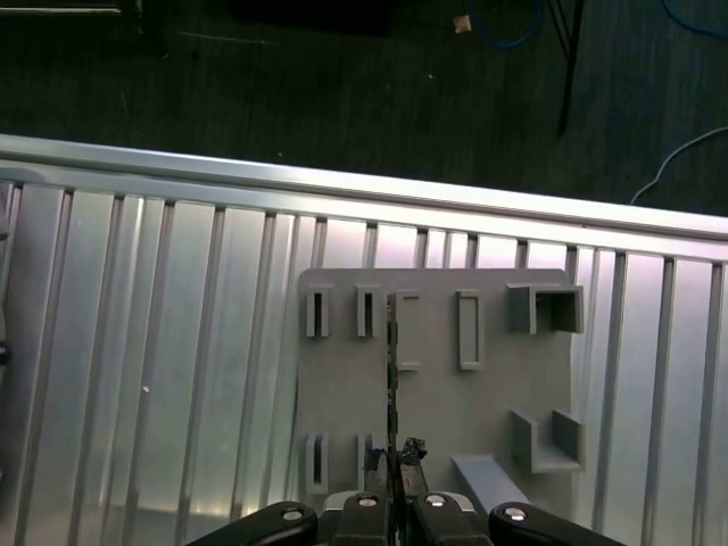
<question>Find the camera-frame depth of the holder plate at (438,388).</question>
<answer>0.339 meters</answer>
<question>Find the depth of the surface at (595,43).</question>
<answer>1.205 meters</answer>
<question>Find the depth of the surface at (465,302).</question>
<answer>0.334 meters</answer>
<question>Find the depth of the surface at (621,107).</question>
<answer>1.193 meters</answer>
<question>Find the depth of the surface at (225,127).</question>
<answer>1.163 meters</answer>
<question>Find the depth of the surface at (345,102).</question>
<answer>1.166 meters</answer>
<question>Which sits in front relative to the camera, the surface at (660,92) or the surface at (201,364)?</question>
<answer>The surface at (201,364)</answer>
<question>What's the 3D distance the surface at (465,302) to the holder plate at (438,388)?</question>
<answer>0.068 meters</answer>
